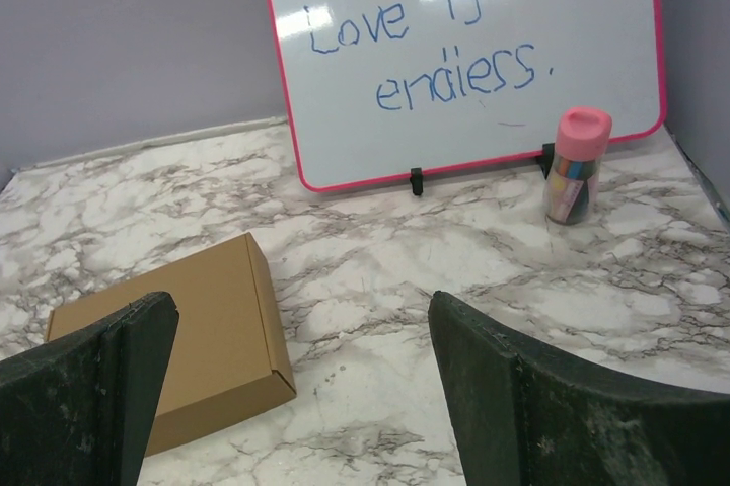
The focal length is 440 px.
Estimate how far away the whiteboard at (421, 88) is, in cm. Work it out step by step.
Physical size ≈ 42.1 cm
Edge pixels: (286, 96), (663, 76)
Size in the image = √((663 - 286)² + (96 - 76)²) = 378 px
Depth = focal length · physical size / size in the image = 440 · 42.1 / 378 = 49.0 cm
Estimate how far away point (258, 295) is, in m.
0.448
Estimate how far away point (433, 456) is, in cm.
37.0
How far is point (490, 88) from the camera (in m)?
0.507
